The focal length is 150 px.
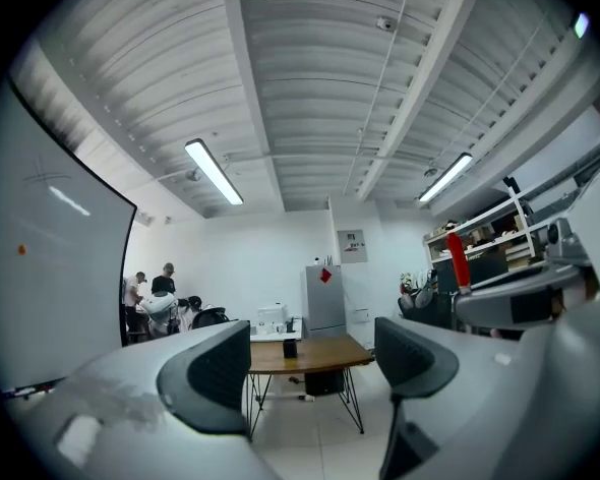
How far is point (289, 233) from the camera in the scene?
2.719 metres

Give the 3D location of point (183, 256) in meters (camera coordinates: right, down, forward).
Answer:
(-2.302, 0.318, 2.664)

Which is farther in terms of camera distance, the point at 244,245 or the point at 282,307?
the point at 244,245

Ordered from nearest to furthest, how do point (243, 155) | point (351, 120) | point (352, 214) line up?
point (351, 120), point (243, 155), point (352, 214)

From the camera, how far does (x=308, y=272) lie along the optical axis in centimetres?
192.8

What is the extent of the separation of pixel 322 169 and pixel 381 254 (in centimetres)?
166.1

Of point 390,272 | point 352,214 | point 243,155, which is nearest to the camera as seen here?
point 243,155

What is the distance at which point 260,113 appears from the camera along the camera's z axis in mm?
1112

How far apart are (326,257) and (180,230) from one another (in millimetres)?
3054

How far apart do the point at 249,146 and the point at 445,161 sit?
2882 millimetres

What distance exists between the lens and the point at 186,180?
6.729 feet

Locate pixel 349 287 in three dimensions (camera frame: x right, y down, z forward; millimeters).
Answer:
(747, 725, 2210)

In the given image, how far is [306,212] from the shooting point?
284.3 centimetres

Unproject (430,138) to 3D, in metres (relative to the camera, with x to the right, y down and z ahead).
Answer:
(1.655, -1.333, 1.380)

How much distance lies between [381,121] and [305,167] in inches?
44.51

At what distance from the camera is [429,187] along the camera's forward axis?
5.840 feet

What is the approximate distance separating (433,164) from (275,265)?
10.149 ft

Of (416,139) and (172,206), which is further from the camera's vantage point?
(172,206)

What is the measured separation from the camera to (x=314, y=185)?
8.058ft

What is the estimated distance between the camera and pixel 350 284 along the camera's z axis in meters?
2.223

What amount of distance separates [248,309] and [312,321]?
46.15 inches

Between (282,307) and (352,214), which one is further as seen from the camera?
(352,214)

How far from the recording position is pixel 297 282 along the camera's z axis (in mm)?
2449
